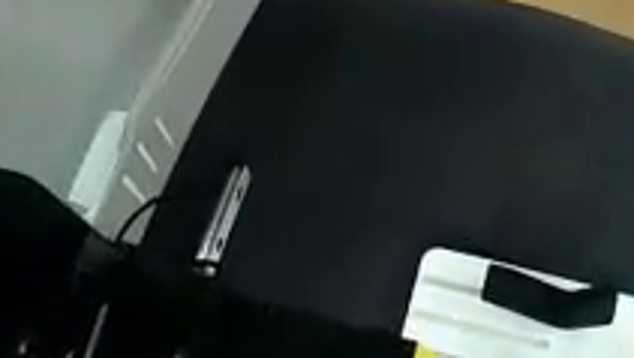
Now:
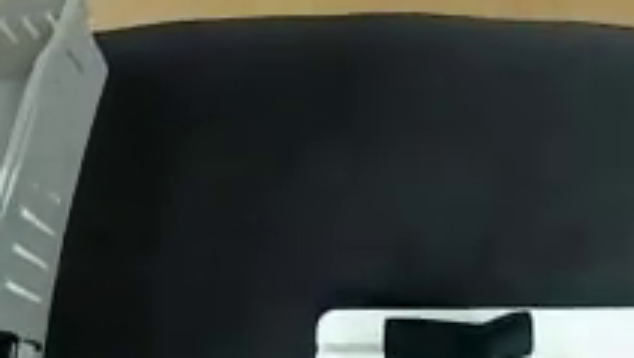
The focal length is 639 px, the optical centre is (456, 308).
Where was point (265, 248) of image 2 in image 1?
[387, 180]
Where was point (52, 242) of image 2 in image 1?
[184, 124]
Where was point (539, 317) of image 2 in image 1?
[621, 296]
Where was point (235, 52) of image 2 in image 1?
[392, 4]
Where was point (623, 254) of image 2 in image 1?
out of view
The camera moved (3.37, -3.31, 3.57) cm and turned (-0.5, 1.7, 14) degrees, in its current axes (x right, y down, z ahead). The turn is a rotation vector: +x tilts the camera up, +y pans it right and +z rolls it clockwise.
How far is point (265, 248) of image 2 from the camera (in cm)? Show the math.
Match in image 1: (387, 180)
Lens distortion: too large to triangulate
Estimated depth ≈ 33.3 cm
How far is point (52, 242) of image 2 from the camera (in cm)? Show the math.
Match in image 1: (184, 124)
Lens distortion: too large to triangulate
Estimated depth ≈ 31.9 cm
